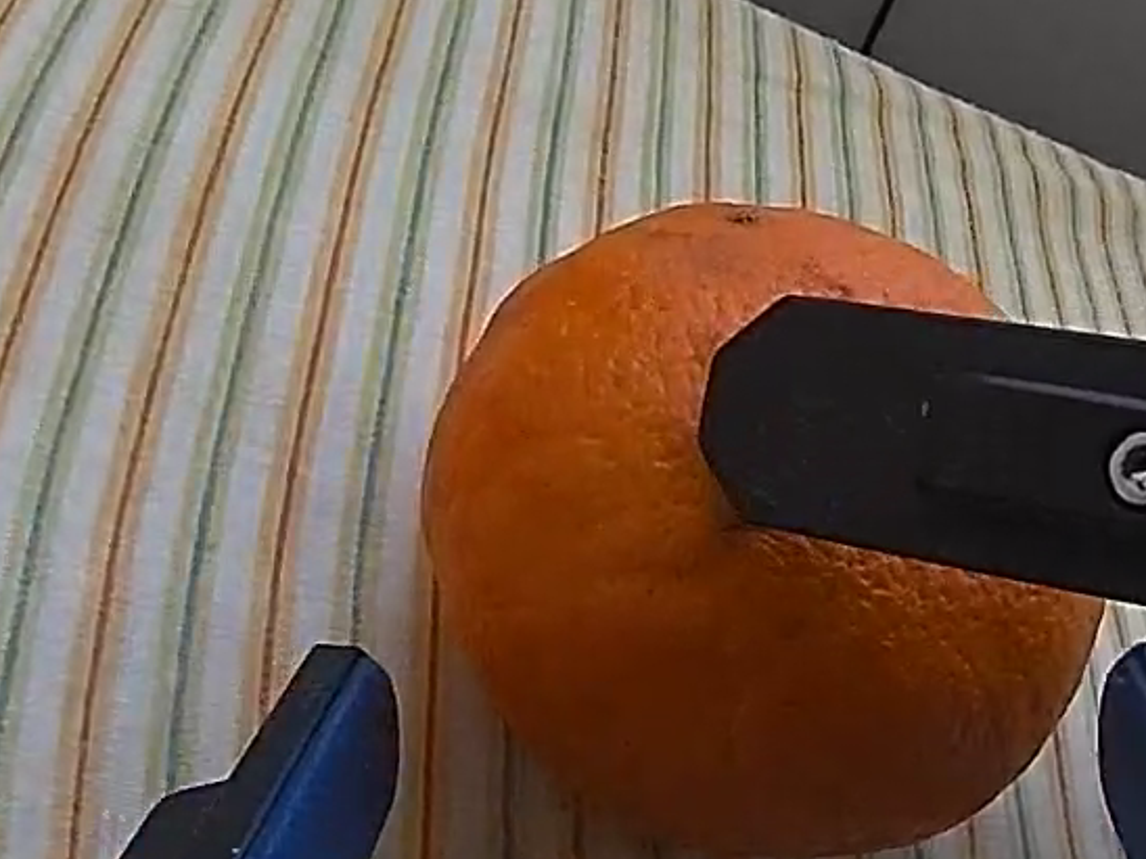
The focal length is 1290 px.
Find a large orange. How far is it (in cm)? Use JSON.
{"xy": [739, 692], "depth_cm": 11.0}
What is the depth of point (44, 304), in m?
0.137
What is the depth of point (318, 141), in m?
0.172
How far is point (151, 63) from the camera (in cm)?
16.5
